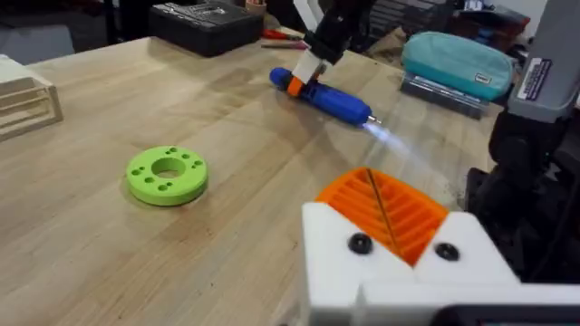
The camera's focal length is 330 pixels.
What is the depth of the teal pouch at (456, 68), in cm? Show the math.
True span ≈ 11.8 cm
Edge pixels: (450, 86), (467, 39)
Apparent span = √((467 − 450)² + (86 − 39)²) = 50 px
Depth = focal length × true span / apparent span = 330 × 11.8 / 50 = 77.9 cm
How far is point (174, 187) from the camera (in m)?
0.359
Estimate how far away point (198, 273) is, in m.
0.307
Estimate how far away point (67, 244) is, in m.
0.304
